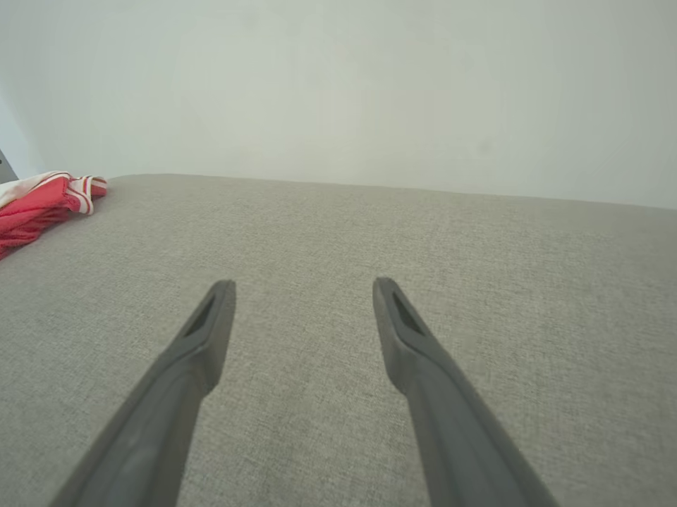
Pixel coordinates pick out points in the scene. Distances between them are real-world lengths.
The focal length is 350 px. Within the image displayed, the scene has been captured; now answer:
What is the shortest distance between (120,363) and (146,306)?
0.157 feet

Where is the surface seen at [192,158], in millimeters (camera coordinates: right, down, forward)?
(-286, -187, 678)

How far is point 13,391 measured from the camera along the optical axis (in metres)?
0.181

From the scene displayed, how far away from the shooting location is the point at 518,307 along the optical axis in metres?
0.196

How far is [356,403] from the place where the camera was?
0.512 ft

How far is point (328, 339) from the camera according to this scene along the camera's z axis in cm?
18.9

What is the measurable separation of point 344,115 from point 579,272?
0.408 meters

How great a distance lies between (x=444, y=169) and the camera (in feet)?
1.695

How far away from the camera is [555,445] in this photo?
133mm

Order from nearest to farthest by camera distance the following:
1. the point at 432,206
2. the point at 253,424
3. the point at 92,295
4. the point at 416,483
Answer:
the point at 416,483, the point at 253,424, the point at 92,295, the point at 432,206

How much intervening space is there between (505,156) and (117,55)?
2.262 ft

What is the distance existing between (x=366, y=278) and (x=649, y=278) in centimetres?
16.7

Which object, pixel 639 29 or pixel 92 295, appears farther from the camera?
pixel 639 29

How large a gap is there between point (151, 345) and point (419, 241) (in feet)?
0.646

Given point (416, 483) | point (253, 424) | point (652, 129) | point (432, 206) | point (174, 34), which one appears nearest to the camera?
point (416, 483)

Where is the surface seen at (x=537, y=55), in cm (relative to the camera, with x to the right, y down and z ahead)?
(22.8, -22.7, 42.0)

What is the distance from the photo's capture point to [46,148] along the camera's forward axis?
0.839 metres

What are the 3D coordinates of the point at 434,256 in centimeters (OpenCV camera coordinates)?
(6.7, 0.2, 24.7)

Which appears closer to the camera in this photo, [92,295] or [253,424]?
[253,424]

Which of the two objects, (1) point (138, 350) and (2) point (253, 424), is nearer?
(2) point (253, 424)

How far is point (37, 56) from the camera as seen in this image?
0.703m

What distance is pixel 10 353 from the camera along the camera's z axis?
205 millimetres

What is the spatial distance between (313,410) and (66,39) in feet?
2.862
